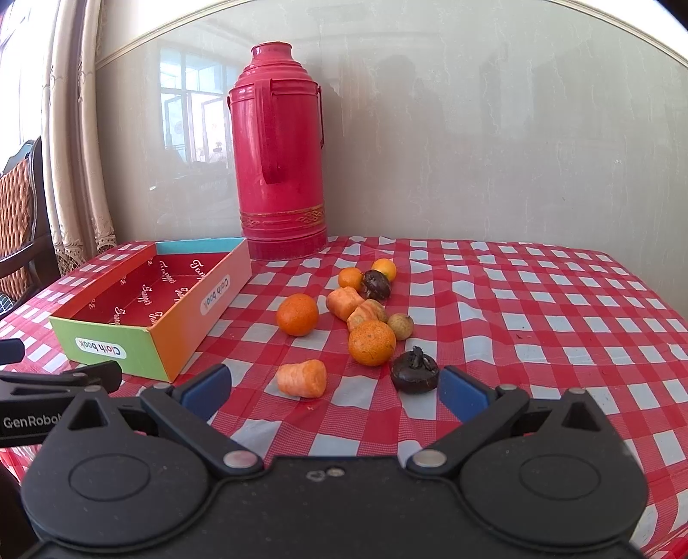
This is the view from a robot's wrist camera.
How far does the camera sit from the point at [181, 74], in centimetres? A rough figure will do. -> Approximately 53 cm.
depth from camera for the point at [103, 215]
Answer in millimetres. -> Its depth is about 655 mm.
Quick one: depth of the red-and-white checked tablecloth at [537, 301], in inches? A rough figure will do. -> 13 in.
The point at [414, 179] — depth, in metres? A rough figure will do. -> 0.55 m or so.
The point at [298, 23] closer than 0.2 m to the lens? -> No
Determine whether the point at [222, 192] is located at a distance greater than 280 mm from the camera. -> Yes
